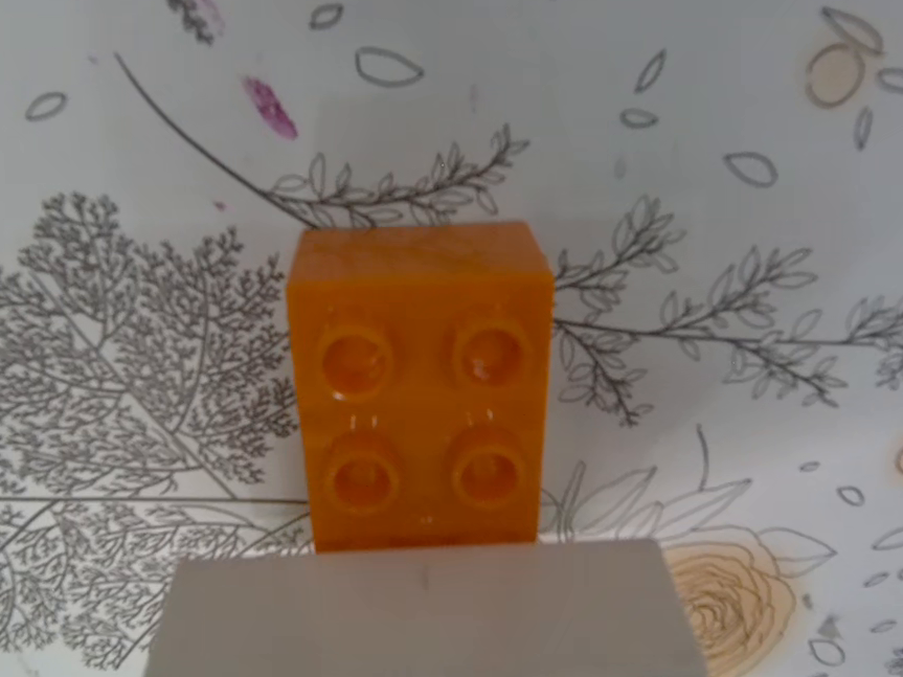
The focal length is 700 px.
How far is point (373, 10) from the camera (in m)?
0.086
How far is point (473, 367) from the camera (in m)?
0.082
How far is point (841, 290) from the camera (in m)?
0.105
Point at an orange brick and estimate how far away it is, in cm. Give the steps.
Position in the image: (416, 307)
Edges: (296, 392), (547, 381)
Apparent size = √((547 − 296)² + (392 − 381)²) = 251 px
Real size ≈ 2.9 cm
Depth = focal length × real size / apparent size = 700 × 2.9 / 251 = 8.1 cm
